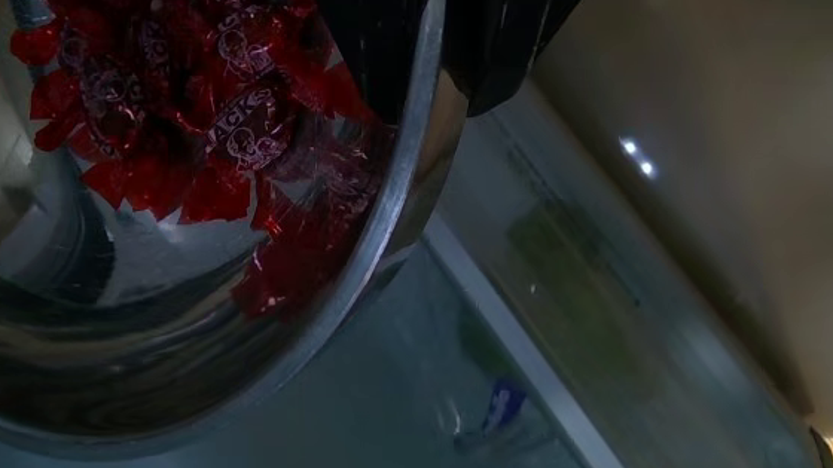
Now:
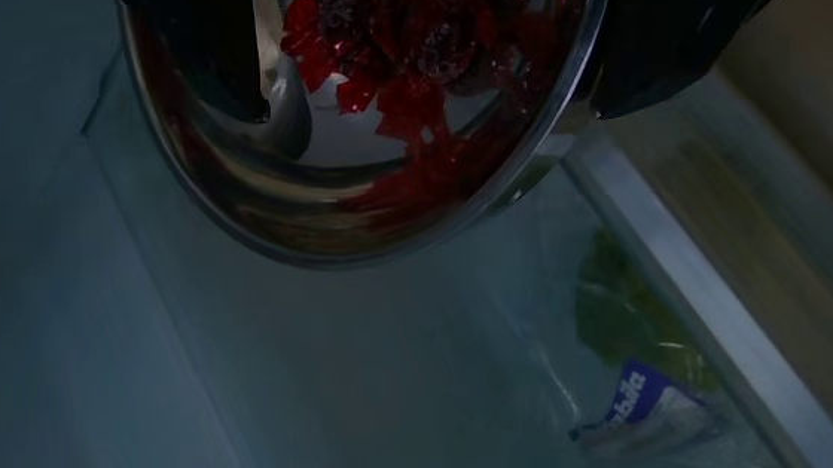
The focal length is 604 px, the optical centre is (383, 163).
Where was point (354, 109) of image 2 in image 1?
moved
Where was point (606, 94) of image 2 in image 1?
on the gripper
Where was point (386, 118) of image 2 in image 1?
moved
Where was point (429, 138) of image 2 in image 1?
moved
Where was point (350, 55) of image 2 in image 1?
moved
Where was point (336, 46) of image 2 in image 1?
moved
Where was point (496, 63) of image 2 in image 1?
moved
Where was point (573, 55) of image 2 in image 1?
on the gripper
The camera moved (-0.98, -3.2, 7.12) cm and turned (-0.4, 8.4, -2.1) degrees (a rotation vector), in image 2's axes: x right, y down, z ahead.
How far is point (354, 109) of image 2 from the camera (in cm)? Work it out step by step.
Same point in image 1: it moved, so can't triangulate
Estimated depth ≈ 16.2 cm
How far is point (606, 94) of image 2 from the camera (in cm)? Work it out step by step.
Same point in image 1: it moves with the camera, so can't triangulate
Estimated depth ≈ 9.4 cm
